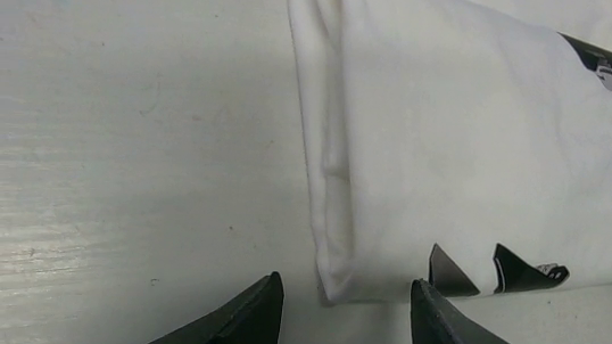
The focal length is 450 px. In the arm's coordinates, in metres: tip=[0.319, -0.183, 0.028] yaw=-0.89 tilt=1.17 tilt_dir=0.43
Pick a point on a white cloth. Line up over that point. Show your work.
White cloth: pixel (461, 132)
Spot straight below the gripper: (344, 288)
Gap right in the image ≈ 0.037 m
Gap up in the image ≈ 0.056 m
Image right, in the arm's axes = (cos(yaw), sin(yaw)) = (cos(-0.89), sin(-0.89)) = (0.629, -0.777)
Image up, in the arm's axes = (-sin(yaw), cos(yaw)) = (0.777, 0.629)
Move = gap right × image right + gap up × image up = 0.037 × (0.629, -0.777) + 0.056 × (0.777, 0.629) = (0.067, 0.006) m
Target = tip + move = (0.319, -0.183) + (0.067, 0.006) = (0.386, -0.177) m
Length of the move = √(0.067² + 0.006²) = 0.067 m
Lined up before the move (within 0.02 m)? 0.067 ≥ 0.02, so no
